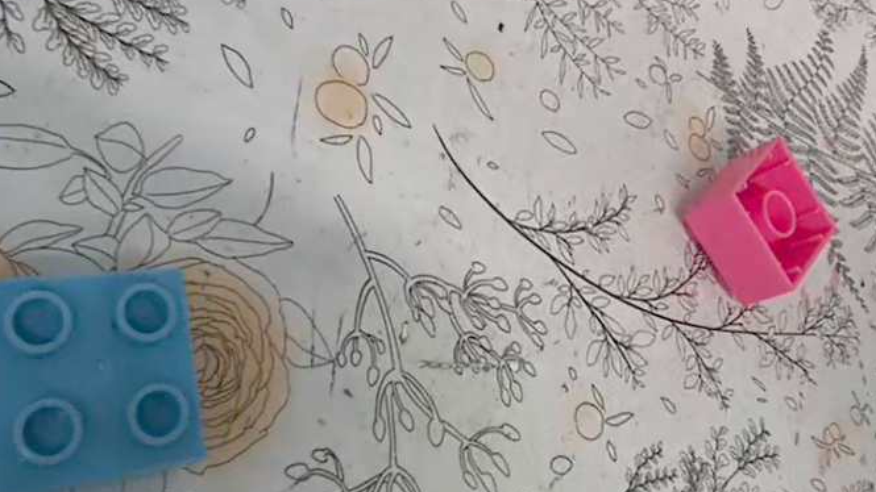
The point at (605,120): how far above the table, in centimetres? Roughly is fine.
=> 0
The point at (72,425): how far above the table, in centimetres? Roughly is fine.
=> 2
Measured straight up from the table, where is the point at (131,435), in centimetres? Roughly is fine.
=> 2
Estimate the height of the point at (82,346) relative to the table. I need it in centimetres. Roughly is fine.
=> 2
